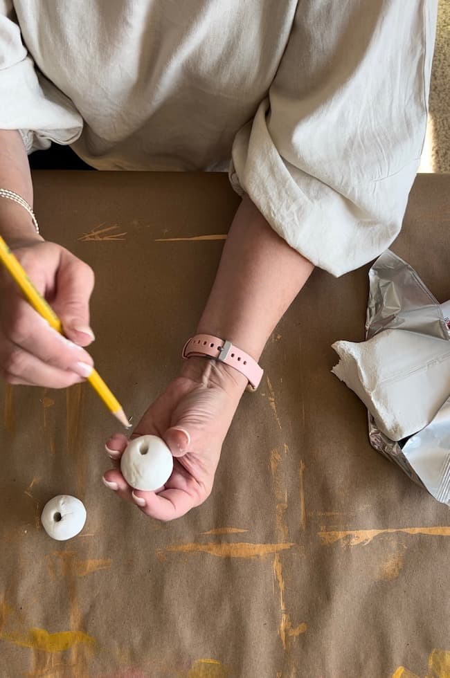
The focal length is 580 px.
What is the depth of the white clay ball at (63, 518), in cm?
53.1
